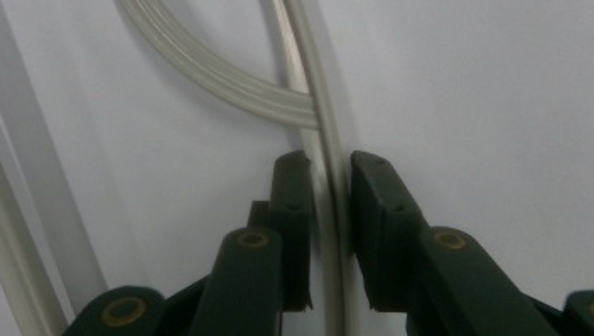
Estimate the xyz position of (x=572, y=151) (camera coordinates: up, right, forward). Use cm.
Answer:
(0.5, 8.5, 11.2)

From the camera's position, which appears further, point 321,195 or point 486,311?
point 321,195

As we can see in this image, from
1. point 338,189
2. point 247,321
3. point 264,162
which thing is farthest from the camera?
point 264,162

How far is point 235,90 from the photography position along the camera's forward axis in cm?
8.8

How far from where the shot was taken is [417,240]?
0.067m

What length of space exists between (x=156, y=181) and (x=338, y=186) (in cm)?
5.6

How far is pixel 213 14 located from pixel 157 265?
0.077m

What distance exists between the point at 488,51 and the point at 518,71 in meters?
0.011

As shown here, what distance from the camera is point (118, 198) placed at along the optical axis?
109 mm

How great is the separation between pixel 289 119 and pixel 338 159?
15mm

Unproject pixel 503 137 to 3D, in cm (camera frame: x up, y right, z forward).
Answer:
(0.9, 6.3, 11.2)

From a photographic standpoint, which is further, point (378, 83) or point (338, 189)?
point (378, 83)

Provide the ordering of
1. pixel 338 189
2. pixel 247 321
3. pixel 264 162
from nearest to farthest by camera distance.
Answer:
pixel 247 321
pixel 338 189
pixel 264 162

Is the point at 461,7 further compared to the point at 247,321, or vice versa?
the point at 461,7

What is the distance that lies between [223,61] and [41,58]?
6.3 centimetres

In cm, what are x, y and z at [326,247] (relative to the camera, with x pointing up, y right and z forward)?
(-1.9, 0.7, 9.1)

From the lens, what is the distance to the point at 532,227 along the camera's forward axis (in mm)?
112

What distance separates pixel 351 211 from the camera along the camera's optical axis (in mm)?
90

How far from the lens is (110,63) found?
109 mm

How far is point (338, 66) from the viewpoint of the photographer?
4.35 inches

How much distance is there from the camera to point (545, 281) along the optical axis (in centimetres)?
11.2

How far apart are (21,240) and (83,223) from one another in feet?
0.050

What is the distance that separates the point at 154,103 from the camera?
10.9 cm
